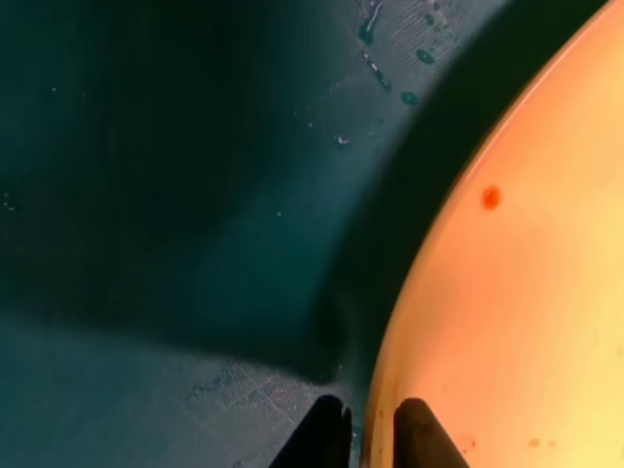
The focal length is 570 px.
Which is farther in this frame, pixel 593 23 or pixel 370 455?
pixel 370 455

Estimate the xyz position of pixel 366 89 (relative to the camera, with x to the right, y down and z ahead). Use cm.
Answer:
(0.9, -2.3, 8.7)

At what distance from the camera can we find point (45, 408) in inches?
4.08

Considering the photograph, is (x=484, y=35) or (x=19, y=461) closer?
(x=484, y=35)

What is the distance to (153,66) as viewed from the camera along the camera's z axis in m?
0.085

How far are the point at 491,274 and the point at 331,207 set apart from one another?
0.030 metres

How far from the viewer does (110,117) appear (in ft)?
0.285

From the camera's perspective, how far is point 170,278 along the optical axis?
0.096m

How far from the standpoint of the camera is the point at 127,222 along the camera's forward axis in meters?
0.093

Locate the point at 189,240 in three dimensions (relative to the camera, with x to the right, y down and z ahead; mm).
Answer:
(-20, 1, 94)

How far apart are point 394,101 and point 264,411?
6.1 cm

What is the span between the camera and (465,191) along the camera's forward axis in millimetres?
90

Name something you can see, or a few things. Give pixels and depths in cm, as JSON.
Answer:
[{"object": "wet tray", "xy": [75, 172], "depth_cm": 9.0}]

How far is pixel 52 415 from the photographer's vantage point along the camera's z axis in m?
0.104

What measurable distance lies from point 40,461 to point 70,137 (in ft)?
0.198

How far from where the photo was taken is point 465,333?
3.84 inches
